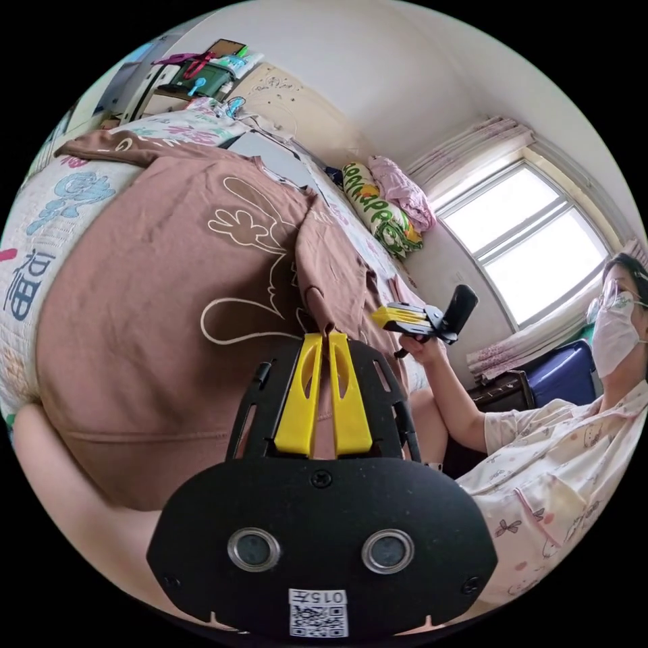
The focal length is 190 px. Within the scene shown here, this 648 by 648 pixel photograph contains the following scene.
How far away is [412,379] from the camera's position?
0.47 m

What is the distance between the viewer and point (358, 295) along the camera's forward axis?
365 mm

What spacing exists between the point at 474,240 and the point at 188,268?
73.91 inches

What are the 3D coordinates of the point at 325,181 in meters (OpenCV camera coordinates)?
(-0.002, -0.972, 1.020)

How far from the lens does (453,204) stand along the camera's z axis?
50.97 inches

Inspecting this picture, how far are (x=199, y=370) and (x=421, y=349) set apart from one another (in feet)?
1.15

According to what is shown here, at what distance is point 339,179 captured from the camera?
52.12 inches

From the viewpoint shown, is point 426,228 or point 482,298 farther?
point 426,228

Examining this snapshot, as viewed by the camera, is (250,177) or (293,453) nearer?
(293,453)

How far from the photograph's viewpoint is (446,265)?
1.18 m

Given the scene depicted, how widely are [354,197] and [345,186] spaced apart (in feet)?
0.72

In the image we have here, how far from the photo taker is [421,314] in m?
0.31

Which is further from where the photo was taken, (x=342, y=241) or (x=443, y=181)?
(x=443, y=181)

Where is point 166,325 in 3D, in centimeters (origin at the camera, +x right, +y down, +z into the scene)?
(-12.7, -0.4, 12.0)

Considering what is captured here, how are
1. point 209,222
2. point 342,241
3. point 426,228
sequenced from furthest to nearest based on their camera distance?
point 426,228 → point 342,241 → point 209,222

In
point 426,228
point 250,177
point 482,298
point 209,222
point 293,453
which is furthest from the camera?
point 426,228

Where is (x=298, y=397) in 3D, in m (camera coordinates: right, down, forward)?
(-0.012, 0.029, 0.078)

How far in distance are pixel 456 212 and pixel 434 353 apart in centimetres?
183.0

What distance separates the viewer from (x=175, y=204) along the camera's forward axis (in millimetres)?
166

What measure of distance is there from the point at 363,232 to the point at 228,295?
3.105 ft

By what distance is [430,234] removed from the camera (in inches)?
49.78

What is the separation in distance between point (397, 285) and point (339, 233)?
1.072 ft

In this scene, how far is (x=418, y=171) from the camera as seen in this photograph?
4.293 feet
